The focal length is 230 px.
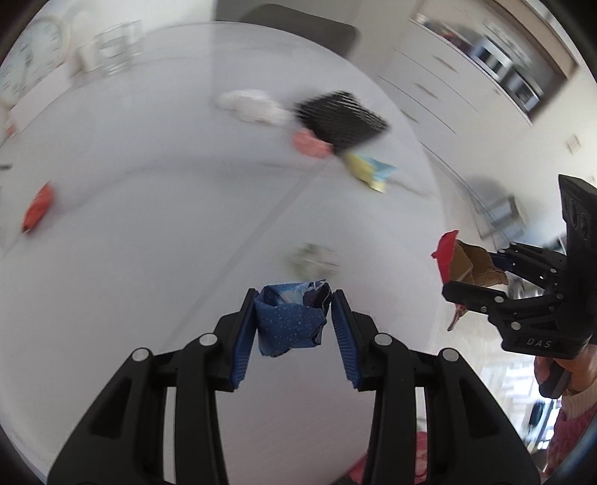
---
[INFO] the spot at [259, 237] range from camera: 23.0 cm
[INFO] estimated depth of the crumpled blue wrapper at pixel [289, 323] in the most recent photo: 9.7 cm
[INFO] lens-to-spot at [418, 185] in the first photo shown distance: 32.2 cm
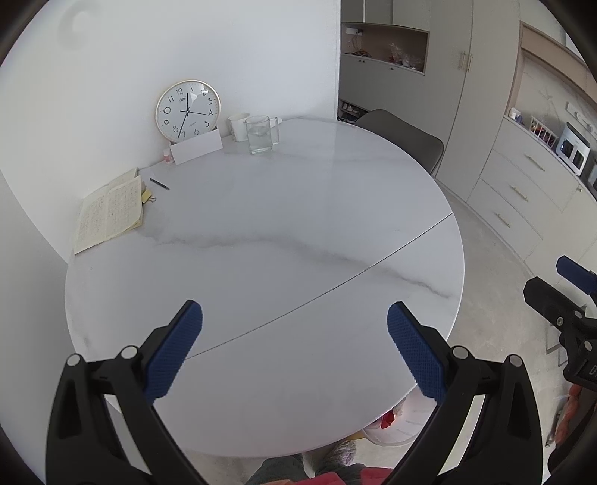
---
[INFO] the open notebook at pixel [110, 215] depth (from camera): 56.1 cm
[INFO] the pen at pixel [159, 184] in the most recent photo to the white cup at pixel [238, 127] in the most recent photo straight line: 36.1 cm
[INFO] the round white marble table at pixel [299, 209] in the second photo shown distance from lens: 57.1 cm
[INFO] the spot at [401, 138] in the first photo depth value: 36.3 cm
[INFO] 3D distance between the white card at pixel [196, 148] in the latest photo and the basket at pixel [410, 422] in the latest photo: 117.5 cm
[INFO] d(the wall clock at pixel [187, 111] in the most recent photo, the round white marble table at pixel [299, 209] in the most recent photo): 59.4 cm
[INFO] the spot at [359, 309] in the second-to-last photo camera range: 22.6 cm
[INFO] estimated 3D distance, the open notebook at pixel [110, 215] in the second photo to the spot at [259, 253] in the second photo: 53.4 cm
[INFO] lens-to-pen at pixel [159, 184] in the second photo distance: 68.3 cm
